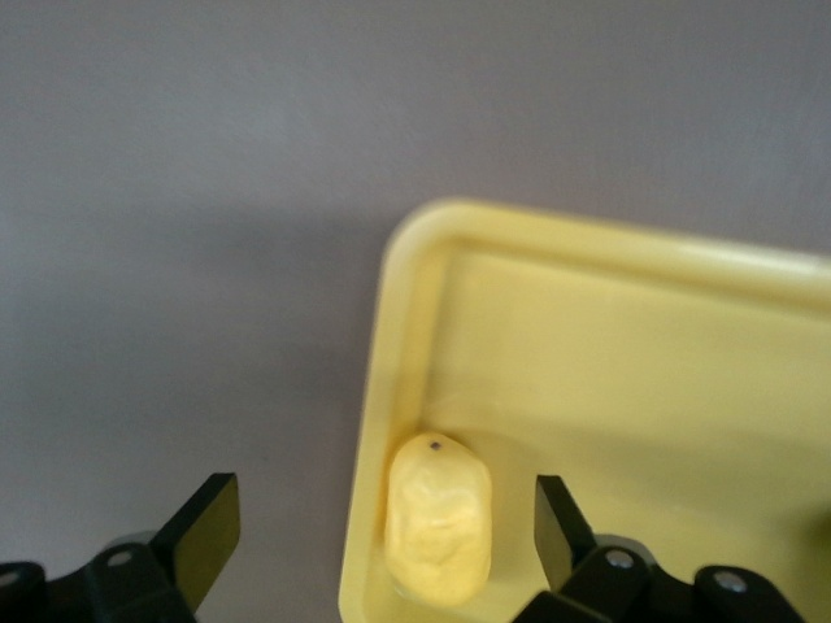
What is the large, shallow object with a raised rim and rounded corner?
It is a yellow tray.
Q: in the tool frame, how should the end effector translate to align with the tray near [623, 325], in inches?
Right 4 inches, up 2 inches.
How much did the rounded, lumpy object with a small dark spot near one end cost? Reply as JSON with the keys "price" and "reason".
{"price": null, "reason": "The photo doesn't show what the object cost, so I can't tell."}
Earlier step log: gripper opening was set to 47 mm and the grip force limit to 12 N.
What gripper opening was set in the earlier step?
The gripper opening was set to 47 mm.
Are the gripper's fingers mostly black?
Yes, the gripper's fingers are mostly black.
